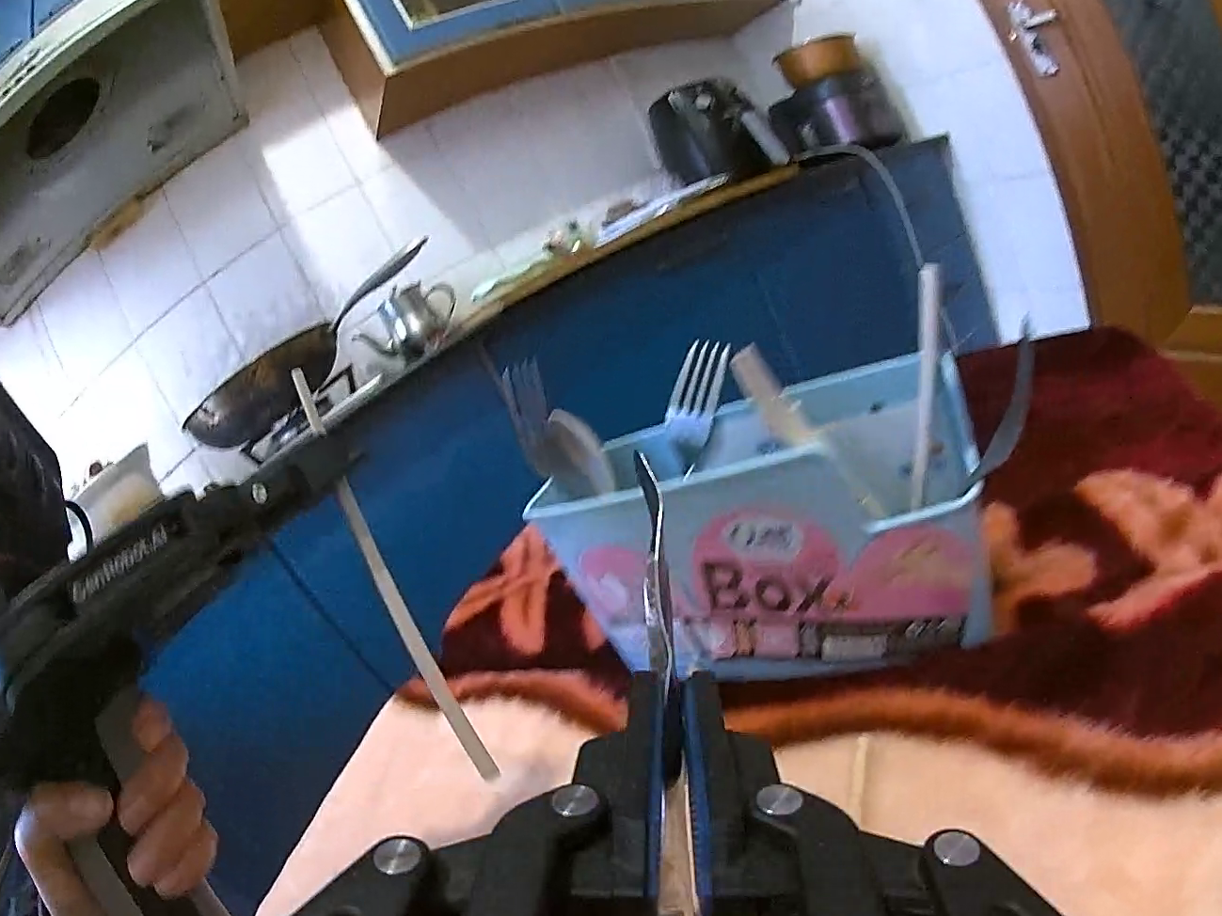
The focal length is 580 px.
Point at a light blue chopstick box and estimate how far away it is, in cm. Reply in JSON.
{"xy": [787, 583], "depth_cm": 22.2}
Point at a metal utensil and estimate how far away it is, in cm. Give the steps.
Location: (699, 383)
Edges: (679, 456), (708, 343)
Size in the image = sqrt((708 - 679)^2 + (456 - 343)^2) = 117 px
True size ≈ 5.6 cm
Depth = focal length * true size / size in the image = 580 * 5.6 / 117 = 27.8 cm
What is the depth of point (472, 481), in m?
0.748
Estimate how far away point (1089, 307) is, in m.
1.005
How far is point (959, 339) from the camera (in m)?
1.226
